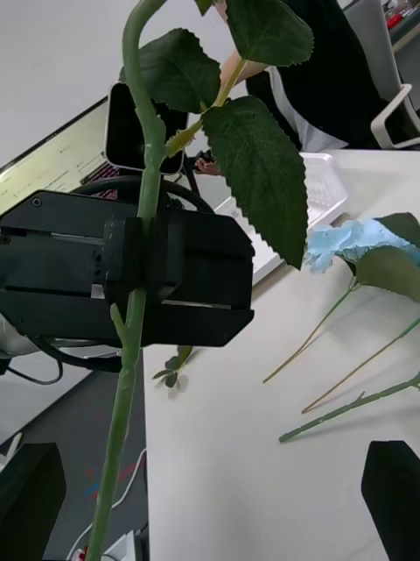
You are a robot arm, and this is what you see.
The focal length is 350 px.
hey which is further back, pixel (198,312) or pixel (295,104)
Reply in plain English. It would be pixel (295,104).
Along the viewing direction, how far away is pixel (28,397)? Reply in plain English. Depth: 285.7 centimetres.
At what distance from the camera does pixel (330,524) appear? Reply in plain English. 31.4 centimetres.
